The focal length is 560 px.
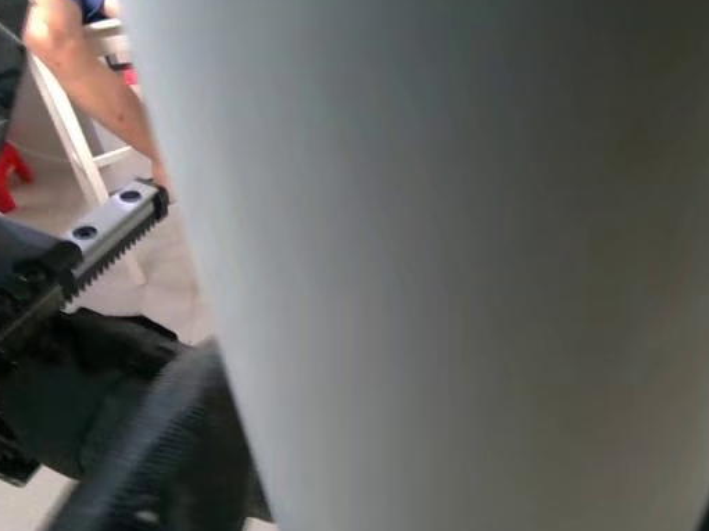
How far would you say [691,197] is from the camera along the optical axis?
44 mm

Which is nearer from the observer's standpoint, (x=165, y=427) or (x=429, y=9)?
(x=429, y=9)

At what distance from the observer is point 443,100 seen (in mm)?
42

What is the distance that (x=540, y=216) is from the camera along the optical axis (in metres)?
0.045

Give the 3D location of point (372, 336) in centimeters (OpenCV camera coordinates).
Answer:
(0.2, 0.7, 5.2)

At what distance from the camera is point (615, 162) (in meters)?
0.042

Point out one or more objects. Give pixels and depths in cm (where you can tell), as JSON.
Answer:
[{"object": "leg", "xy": [464, 259], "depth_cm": 4.7}, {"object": "person", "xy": [63, 10]}]

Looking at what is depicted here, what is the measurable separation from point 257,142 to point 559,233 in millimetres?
26

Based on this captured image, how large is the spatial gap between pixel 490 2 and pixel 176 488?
0.057 metres

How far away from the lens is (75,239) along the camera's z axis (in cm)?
15.3

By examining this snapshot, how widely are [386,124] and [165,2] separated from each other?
20 mm

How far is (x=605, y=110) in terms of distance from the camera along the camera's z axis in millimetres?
41

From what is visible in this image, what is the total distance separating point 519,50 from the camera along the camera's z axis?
4.0cm

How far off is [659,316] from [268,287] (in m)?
0.036

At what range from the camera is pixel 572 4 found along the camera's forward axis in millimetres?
38

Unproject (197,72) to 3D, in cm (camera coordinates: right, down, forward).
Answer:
(-1.3, -1.6, 4.8)

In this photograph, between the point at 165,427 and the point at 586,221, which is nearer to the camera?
the point at 586,221
